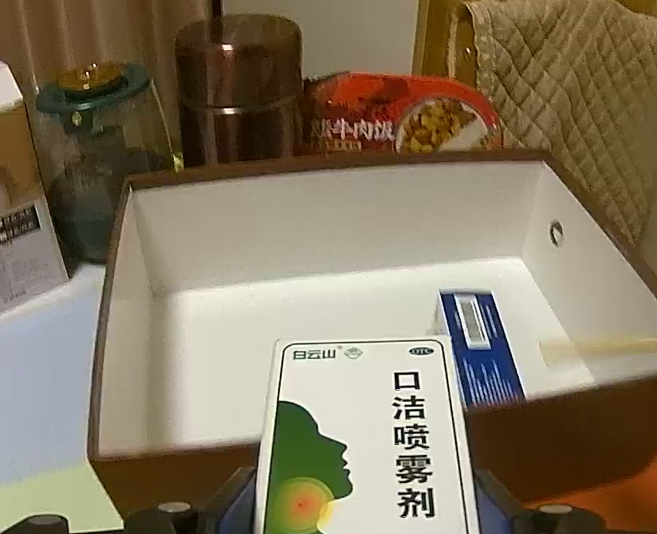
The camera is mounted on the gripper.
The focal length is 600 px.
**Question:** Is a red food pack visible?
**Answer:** Yes.

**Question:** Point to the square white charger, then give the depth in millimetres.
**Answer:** I'd need a view that shows the square white charger, and this one doesn't.

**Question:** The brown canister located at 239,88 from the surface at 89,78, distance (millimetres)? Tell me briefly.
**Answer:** About 127 mm, straight-line.

